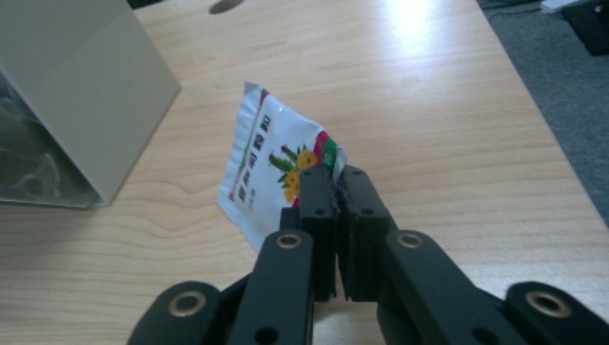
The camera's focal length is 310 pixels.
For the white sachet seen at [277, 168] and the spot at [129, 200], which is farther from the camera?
The more distant is the spot at [129, 200].
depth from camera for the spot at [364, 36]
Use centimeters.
The camera is 25 centimeters from the spot at [364, 36].
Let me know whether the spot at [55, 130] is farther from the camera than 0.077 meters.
yes
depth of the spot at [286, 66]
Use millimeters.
About 249 millimeters.
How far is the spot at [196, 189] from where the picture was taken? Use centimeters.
Approximately 19 centimeters.
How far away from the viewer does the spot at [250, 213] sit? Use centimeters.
Estimated at 16 centimeters.
